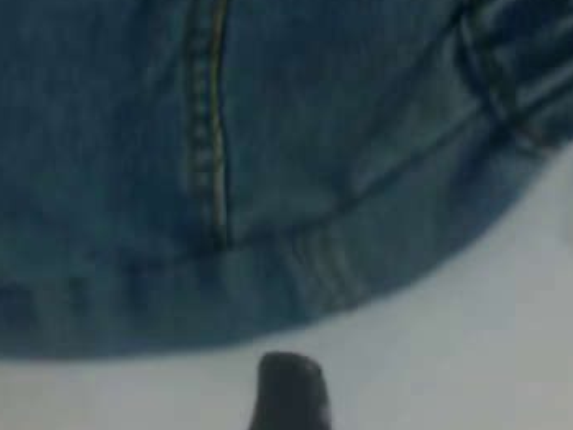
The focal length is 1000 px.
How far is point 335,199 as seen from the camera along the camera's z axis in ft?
0.75

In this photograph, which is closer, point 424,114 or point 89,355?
point 424,114

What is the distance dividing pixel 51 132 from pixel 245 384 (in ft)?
0.28

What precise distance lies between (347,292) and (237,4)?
0.07 m

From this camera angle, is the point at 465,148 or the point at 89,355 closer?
the point at 465,148

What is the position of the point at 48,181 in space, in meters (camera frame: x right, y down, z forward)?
(-0.066, -0.009, 0.272)

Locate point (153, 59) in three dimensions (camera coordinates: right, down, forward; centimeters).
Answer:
(-3.3, -3.9, 24.5)

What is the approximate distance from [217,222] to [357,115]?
0.160 ft

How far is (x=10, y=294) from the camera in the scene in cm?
29.2

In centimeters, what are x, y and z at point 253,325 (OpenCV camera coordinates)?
(-0.8, 2.8, 25.3)

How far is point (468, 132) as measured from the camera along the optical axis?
206 mm

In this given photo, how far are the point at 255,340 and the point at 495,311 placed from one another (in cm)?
6.1

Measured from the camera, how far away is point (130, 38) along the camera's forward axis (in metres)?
0.25

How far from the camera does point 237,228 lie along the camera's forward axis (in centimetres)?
24.5

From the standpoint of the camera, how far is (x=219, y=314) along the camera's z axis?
25.7 centimetres

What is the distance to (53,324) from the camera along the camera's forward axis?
0.29 m

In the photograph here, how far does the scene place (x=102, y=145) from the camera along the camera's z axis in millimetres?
260

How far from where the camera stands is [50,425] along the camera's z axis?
306 millimetres

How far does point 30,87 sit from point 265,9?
78 mm

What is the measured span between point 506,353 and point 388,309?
1.11 inches
